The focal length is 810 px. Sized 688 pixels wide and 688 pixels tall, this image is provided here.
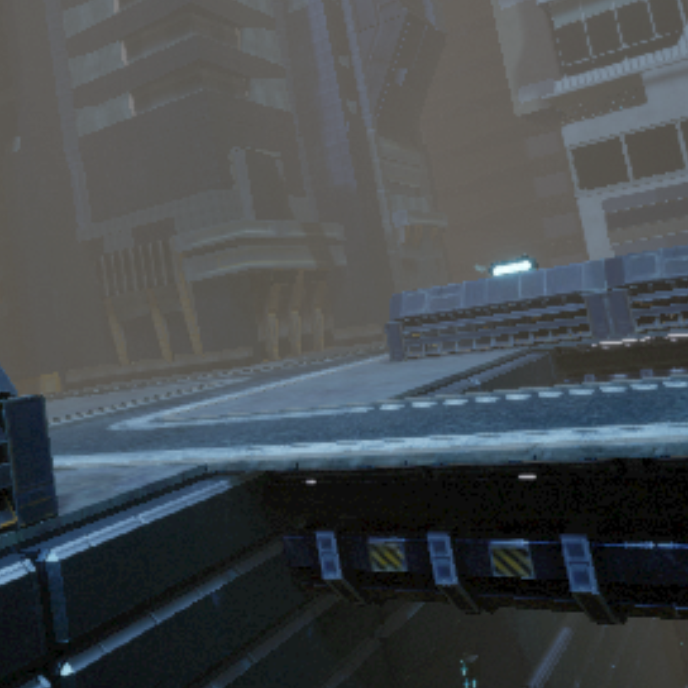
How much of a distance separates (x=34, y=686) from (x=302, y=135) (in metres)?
41.2

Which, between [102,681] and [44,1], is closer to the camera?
[102,681]

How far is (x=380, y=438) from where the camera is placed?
32.9ft

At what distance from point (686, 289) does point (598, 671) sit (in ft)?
30.6

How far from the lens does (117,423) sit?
16.9m

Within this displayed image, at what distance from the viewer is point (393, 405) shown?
43.7 feet

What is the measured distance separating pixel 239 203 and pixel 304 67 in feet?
37.3

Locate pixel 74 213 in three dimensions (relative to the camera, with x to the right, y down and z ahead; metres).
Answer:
(-14.36, -6.91, 40.79)

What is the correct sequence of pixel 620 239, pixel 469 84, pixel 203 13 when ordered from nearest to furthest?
pixel 203 13, pixel 620 239, pixel 469 84

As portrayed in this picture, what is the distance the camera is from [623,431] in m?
8.56

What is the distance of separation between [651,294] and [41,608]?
18.5 metres

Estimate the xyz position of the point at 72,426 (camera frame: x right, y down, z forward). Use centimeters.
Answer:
(-621, 187, 1791)

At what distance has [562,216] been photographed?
62.1 m

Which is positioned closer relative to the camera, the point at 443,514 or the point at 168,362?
the point at 443,514

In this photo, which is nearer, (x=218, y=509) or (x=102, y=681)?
(x=102, y=681)

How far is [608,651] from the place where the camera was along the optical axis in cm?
2305

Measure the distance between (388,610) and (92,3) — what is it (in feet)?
124

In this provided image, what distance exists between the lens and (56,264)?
1555 inches

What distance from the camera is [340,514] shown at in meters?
9.85

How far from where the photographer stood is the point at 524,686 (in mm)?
18050

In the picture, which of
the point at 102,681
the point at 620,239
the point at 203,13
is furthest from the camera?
the point at 620,239

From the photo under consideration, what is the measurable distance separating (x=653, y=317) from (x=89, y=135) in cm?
2969

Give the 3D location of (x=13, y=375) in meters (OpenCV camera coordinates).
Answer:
(-17.03, 1.69, 39.74)
